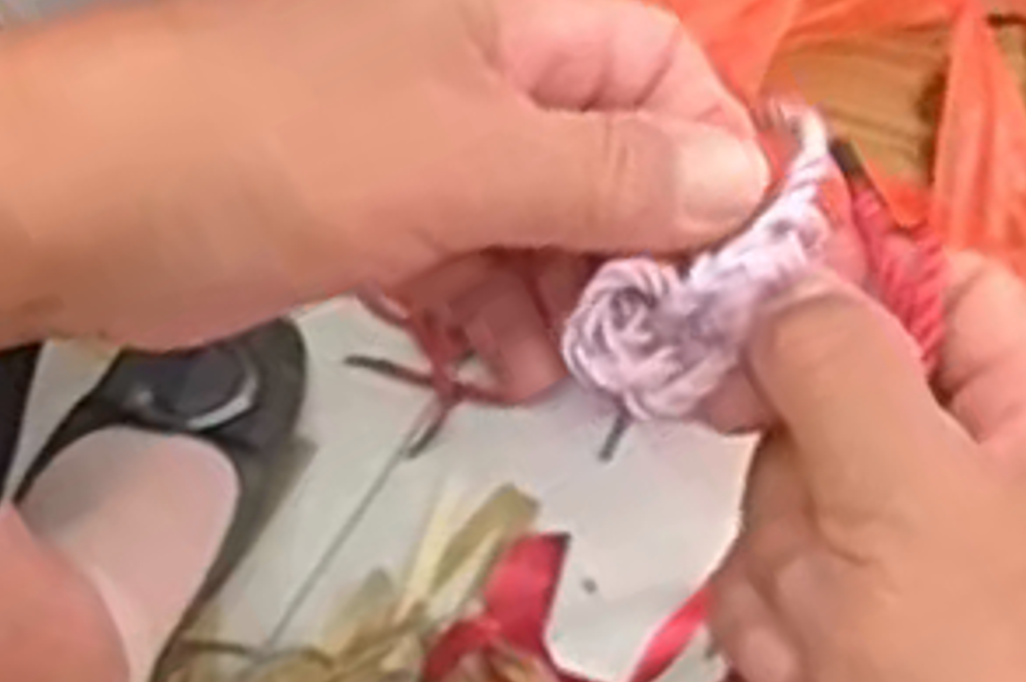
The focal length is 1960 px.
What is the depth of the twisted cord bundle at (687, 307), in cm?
35.4
